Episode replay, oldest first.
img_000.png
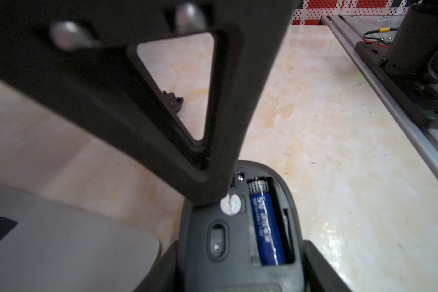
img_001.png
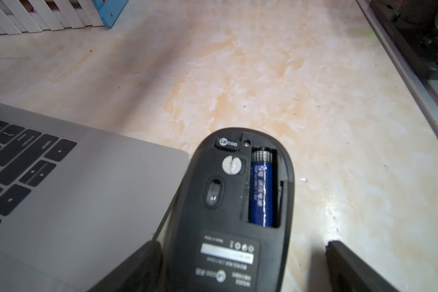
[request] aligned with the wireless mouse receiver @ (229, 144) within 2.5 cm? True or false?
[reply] false
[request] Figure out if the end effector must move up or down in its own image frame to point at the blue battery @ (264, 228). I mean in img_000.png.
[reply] up
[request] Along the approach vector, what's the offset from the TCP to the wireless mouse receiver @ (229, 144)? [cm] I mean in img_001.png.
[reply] approximately 3 cm
